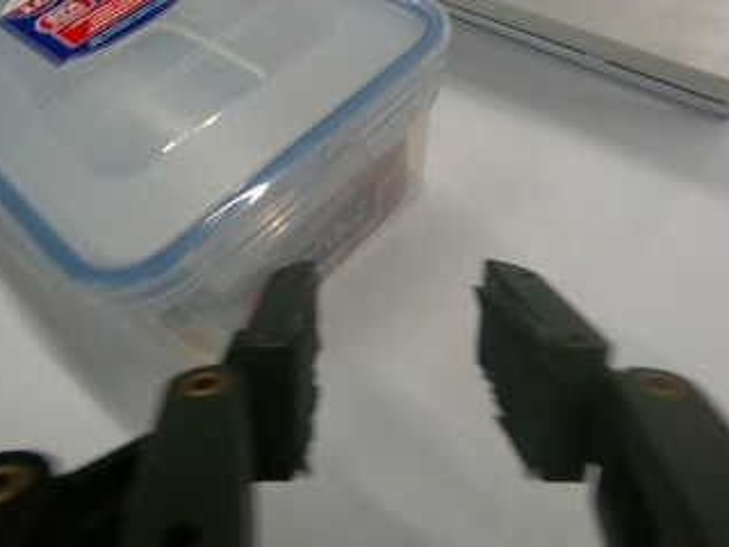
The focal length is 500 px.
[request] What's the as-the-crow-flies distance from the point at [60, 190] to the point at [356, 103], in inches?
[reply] 2.9 inches
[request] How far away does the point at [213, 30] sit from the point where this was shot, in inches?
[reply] 5.6 inches
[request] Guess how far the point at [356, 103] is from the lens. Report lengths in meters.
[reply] 0.125 meters
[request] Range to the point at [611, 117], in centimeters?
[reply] 20.6 centimeters
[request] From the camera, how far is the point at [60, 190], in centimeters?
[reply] 11.6 centimeters
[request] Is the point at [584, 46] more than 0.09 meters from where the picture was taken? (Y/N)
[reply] Y
